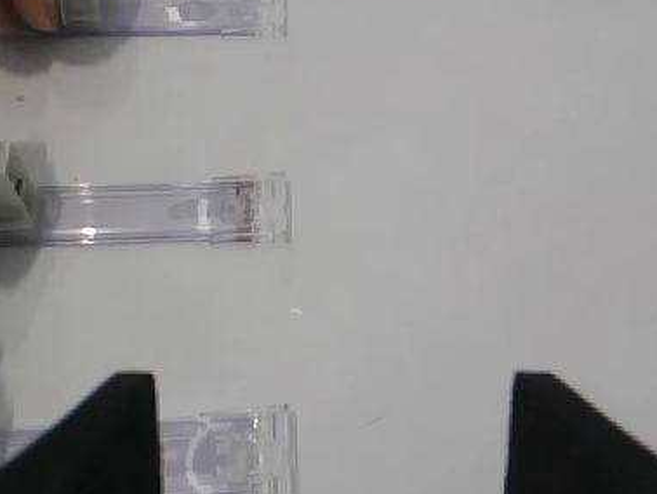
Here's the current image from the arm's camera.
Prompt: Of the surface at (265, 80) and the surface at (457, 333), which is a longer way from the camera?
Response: the surface at (265, 80)

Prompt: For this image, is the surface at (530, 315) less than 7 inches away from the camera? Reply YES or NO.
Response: NO

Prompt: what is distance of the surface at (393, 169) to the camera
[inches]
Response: 15.9 inches

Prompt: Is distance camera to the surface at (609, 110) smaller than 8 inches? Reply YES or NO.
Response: NO

